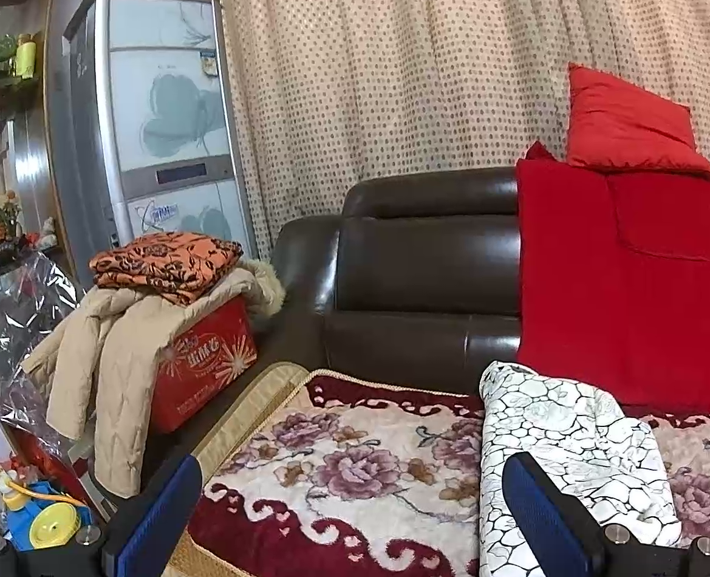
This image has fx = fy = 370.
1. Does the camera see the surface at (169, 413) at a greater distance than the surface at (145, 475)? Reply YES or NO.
YES
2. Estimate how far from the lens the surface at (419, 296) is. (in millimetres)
876 millimetres
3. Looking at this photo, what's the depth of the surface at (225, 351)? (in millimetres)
728 millimetres
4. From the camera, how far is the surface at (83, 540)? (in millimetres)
53 millimetres
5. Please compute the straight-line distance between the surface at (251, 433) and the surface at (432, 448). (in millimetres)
356 millimetres
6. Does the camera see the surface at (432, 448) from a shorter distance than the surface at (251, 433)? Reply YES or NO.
YES
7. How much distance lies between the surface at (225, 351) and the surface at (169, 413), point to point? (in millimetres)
178 millimetres
